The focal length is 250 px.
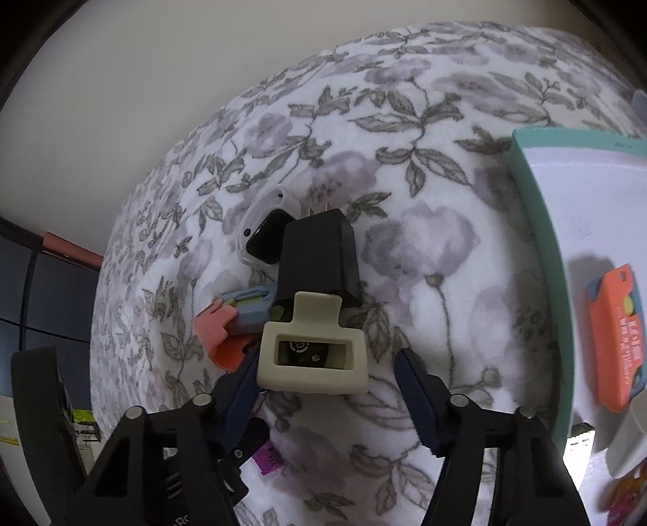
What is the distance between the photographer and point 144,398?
0.768 ft

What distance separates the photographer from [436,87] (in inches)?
5.80

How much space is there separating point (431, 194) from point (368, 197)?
0.136 ft

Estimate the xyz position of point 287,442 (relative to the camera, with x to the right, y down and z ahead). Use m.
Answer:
(-0.027, 0.103, 0.138)

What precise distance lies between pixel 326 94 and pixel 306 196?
136 millimetres

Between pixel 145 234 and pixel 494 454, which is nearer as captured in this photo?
pixel 494 454

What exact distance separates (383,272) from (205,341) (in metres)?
0.109

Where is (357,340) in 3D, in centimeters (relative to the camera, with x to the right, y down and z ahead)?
(1.4, 2.7, 12.0)

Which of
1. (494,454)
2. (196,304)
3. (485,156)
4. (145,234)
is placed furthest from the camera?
(145,234)

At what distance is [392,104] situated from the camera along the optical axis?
0.537 ft

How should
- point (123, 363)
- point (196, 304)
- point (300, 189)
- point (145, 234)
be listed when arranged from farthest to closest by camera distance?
point (145, 234) → point (123, 363) → point (196, 304) → point (300, 189)

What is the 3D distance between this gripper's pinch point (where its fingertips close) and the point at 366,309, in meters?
0.032

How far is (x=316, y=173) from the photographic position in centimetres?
18.0

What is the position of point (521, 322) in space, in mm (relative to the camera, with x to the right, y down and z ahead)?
(97, 19, 96)

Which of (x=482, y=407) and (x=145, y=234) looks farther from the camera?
(x=145, y=234)

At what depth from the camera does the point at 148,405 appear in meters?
0.227

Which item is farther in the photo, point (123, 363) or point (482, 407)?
point (123, 363)

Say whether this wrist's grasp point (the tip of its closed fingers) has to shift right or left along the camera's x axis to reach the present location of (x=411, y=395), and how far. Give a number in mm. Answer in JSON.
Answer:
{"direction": "right", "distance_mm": 32}

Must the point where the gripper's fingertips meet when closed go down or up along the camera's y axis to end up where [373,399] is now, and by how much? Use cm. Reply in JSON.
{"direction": "down", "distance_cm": 2.5}

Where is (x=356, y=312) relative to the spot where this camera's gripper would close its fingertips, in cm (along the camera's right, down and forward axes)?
(1.5, -2.1, 1.1)

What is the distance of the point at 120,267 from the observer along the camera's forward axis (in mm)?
391

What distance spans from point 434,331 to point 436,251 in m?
0.043

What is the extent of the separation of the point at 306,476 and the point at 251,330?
0.103 m

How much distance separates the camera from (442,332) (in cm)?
11.5

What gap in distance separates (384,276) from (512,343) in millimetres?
80

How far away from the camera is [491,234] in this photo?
0.371ft

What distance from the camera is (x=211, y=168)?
0.267 metres
